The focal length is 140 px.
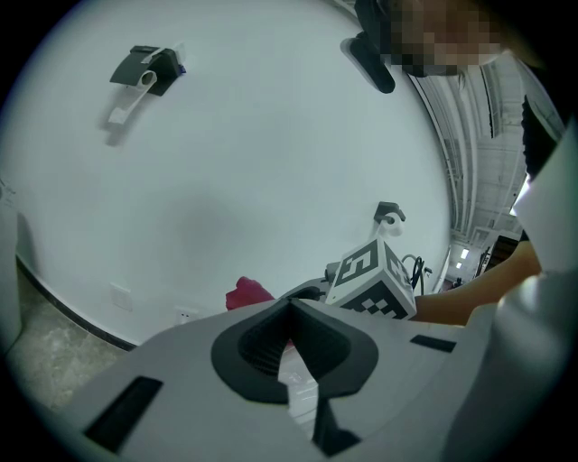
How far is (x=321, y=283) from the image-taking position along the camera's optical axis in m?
0.205

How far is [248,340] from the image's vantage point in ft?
0.198

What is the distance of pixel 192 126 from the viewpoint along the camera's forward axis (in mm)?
275

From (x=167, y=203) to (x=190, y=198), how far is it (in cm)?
6.7

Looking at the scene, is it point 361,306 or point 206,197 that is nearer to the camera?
point 361,306

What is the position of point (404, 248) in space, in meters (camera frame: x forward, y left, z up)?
(0.856, -0.898, -0.134)

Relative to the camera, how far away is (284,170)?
406 mm

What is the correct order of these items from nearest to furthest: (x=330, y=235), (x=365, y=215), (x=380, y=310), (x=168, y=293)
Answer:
(x=380, y=310), (x=168, y=293), (x=330, y=235), (x=365, y=215)

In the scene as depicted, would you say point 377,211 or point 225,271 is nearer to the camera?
point 225,271

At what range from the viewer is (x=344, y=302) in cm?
10.7

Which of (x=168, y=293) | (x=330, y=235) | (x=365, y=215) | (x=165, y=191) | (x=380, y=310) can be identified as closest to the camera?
(x=380, y=310)

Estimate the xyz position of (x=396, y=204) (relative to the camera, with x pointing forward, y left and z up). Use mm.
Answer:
(540, -516, 127)

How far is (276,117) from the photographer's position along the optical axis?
35.5 centimetres

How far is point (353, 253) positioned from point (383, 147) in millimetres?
750

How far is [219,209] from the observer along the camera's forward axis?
36.0 centimetres

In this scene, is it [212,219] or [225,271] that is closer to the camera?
[212,219]

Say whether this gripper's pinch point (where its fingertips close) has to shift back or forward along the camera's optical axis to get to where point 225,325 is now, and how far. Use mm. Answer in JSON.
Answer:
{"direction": "back", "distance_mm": 46}

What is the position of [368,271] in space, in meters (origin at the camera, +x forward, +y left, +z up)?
(0.106, -0.071, -0.035)

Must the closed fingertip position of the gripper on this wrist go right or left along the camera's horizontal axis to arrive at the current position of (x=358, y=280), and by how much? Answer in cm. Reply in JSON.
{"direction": "right", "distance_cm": 5.4}

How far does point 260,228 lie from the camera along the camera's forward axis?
0.417m

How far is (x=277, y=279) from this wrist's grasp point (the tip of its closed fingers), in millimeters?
391

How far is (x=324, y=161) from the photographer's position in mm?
452

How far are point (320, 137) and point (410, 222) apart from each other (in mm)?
950

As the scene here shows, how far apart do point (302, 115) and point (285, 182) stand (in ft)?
0.816

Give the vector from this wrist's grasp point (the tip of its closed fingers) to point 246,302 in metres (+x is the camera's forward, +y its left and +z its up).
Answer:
(0.088, 0.073, -0.061)

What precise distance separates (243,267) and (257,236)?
112mm

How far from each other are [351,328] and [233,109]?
0.511m
